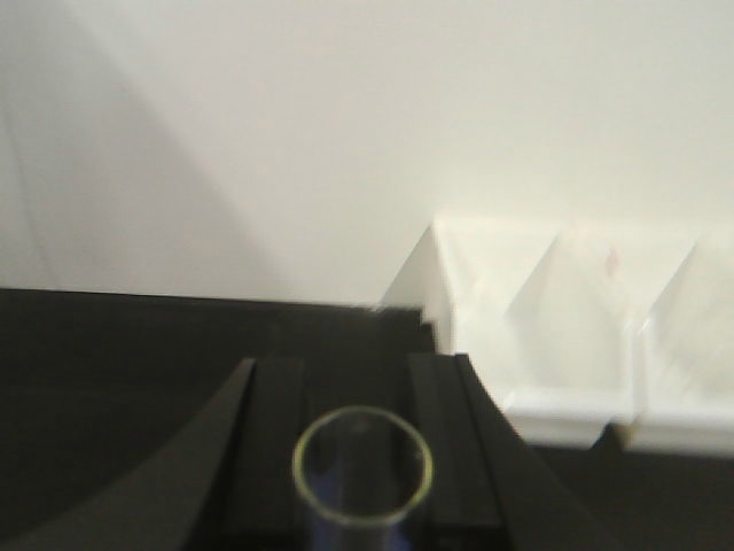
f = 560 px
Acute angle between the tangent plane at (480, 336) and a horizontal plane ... 9 degrees
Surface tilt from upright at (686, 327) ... 9 degrees
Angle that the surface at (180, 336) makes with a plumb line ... 90 degrees
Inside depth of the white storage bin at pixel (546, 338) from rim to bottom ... 114mm
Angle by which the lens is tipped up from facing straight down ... 61 degrees
